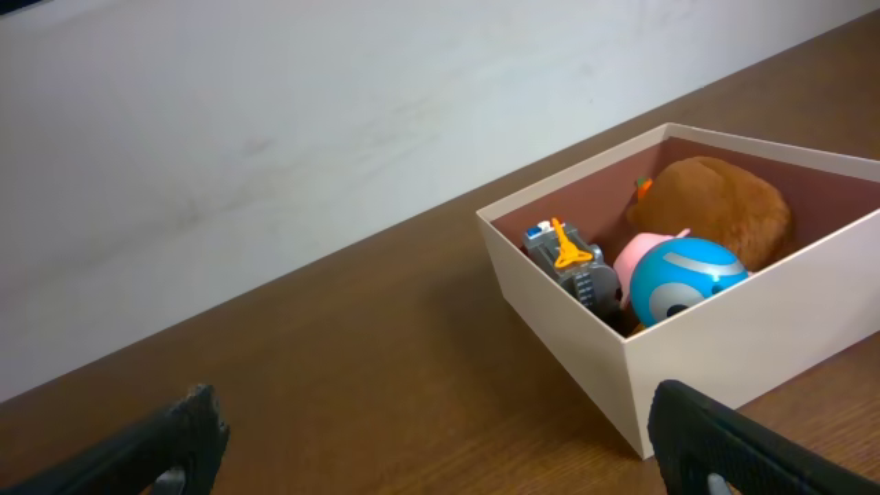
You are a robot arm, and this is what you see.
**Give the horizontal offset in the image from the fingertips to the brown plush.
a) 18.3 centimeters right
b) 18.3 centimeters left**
a

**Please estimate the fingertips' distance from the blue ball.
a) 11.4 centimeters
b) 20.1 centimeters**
b

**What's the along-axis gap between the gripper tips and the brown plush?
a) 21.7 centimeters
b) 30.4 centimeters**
a

